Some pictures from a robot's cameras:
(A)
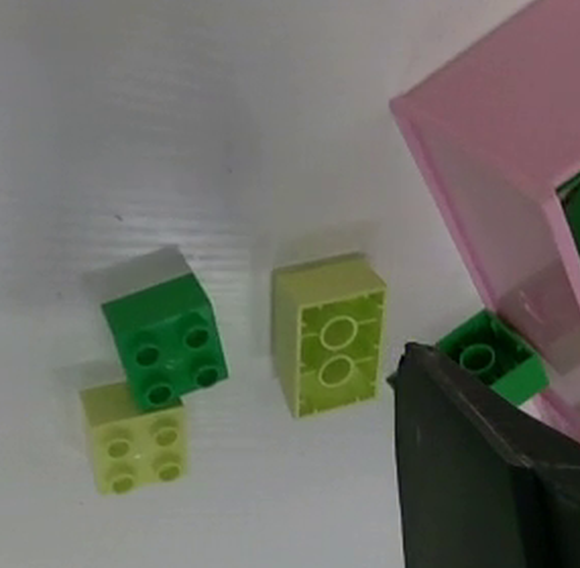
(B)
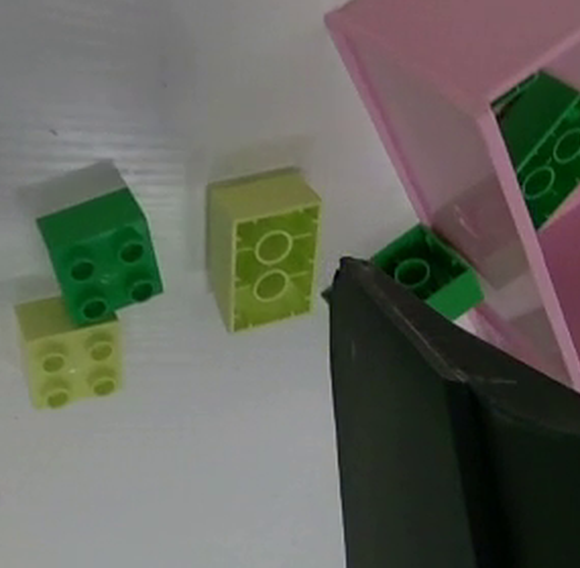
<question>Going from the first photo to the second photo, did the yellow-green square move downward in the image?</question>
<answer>No.</answer>
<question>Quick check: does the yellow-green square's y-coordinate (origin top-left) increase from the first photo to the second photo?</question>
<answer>No.</answer>
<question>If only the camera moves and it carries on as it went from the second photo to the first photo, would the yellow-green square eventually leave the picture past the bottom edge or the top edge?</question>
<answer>The bottom edge.</answer>
